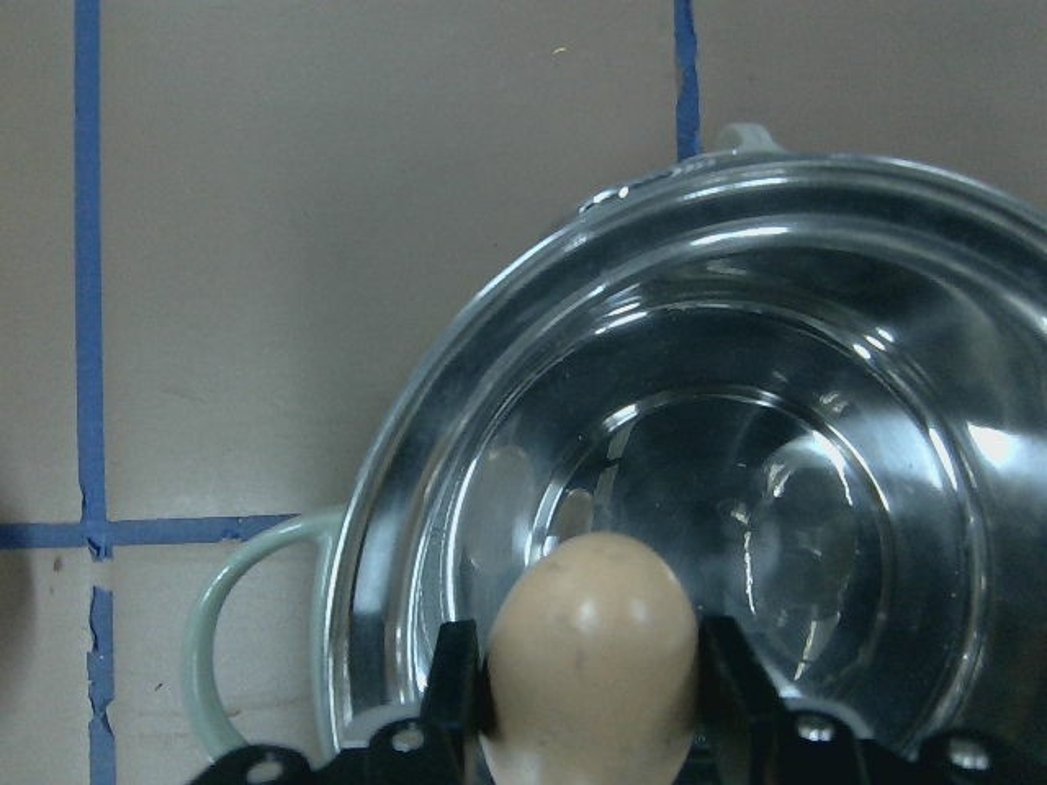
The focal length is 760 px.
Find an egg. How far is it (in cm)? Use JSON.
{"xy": [594, 633], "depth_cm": 13.7}
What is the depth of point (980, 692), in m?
0.239
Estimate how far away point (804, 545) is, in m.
0.264
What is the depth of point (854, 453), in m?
0.260
